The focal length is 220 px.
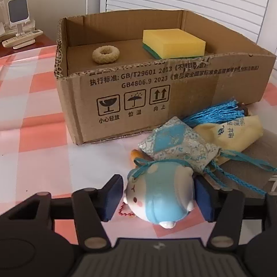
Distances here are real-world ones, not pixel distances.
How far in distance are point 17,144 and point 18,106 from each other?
0.070 m

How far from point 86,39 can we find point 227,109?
0.287 m

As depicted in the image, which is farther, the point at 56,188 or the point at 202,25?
the point at 202,25

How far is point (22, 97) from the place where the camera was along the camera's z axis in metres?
0.263

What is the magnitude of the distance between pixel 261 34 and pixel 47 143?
47.8 cm

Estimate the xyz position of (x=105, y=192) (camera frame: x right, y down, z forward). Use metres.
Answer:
(-0.018, 0.028, 0.111)

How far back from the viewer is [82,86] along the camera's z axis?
0.161 m

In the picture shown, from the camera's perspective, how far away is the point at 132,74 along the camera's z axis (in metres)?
0.169

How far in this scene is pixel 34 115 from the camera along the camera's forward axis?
237 mm

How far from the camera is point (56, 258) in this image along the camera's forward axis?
0.053 meters

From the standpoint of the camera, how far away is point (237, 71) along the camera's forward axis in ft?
0.679

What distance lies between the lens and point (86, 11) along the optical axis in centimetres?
85.5

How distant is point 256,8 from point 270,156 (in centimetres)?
44.4

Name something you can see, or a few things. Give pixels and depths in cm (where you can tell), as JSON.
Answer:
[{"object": "yellow sponge", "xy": [174, 42], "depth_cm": 27.9}, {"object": "yellow cloth bag", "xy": [234, 133], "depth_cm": 16.4}, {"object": "open cardboard box", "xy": [161, 96], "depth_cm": 19.7}, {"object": "blue tassel", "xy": [215, 110], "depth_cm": 21.0}, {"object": "woven ring", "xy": [105, 54]}, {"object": "grey cloth", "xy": [267, 146], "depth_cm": 16.0}]

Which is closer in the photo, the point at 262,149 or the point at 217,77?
the point at 262,149

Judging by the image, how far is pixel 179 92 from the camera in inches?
7.89

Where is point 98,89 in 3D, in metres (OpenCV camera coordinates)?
(-0.033, -0.039, 0.168)

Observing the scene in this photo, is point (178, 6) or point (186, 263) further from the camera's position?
point (178, 6)
